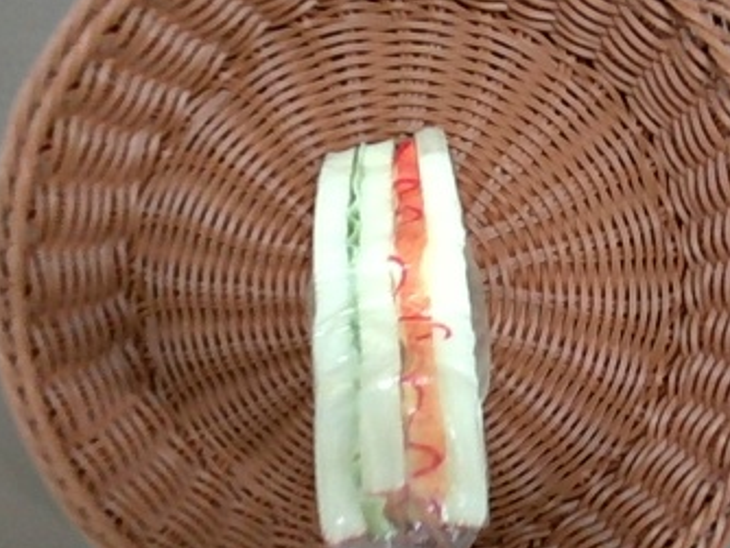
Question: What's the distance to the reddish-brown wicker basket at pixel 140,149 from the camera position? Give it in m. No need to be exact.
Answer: 0.34 metres, roughly.

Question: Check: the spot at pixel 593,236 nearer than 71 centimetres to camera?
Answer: Yes.

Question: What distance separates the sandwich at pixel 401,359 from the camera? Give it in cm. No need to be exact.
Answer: Approximately 24 centimetres.

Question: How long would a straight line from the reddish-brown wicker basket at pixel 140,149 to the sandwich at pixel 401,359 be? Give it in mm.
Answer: approx 151 millimetres

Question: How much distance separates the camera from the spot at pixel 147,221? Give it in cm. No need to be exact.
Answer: I'd estimate 34 centimetres.

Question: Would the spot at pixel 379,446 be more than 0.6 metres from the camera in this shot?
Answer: No.

